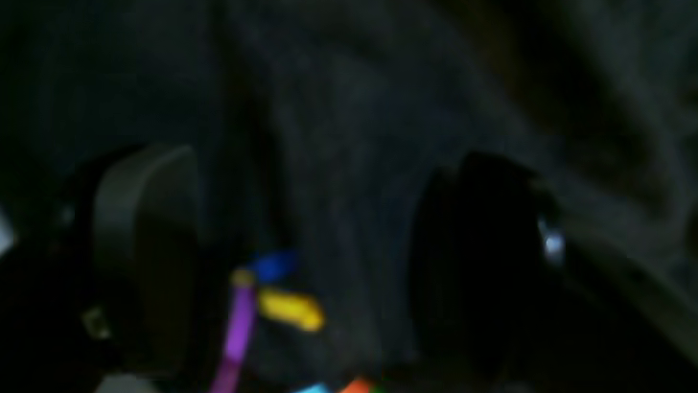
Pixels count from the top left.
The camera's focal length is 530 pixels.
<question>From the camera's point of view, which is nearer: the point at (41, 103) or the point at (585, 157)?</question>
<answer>The point at (41, 103)</answer>
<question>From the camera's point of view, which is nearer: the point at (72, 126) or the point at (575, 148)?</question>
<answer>The point at (72, 126)</answer>
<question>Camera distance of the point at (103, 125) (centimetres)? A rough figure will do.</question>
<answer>13 cm</answer>
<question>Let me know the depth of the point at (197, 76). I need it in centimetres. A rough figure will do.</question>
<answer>13 cm</answer>
